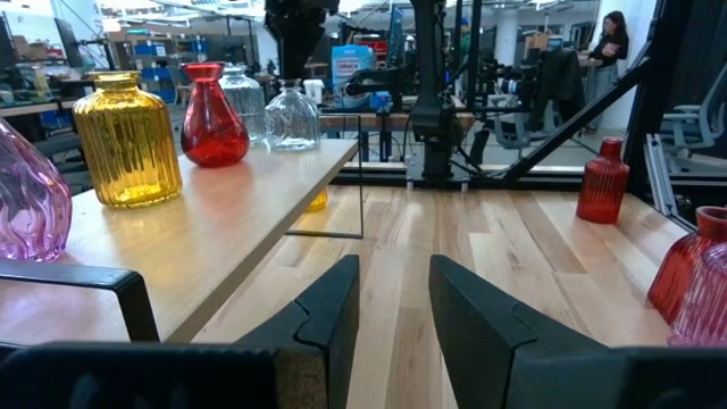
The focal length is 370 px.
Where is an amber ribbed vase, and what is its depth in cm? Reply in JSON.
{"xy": [122, 115], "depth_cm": 24.8}
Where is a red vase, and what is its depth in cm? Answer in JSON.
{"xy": [216, 141], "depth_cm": 36.7}
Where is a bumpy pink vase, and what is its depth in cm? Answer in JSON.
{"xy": [34, 189], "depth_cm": 18.6}
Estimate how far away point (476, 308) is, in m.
0.073
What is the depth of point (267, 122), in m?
0.447
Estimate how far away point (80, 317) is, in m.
0.154
